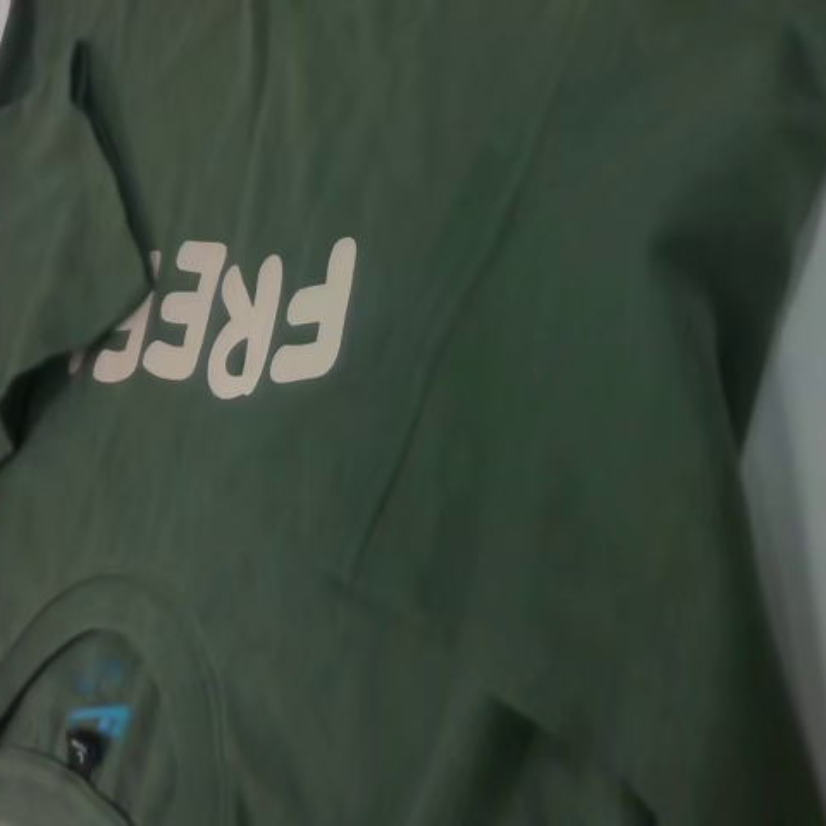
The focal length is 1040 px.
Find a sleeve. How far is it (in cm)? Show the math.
Pixel: (50, 271)
Edges: (2, 459), (82, 45)
Apparent span = √((82 − 2)² + (459 − 45)²) = 422 px
Actual span ≈ 20.2 cm
Distance from the camera = focal length × actual span / apparent span = 1040 × 20.2 / 422 = 49.8 cm
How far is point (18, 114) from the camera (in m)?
0.515
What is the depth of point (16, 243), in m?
0.493
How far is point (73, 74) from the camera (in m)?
0.488
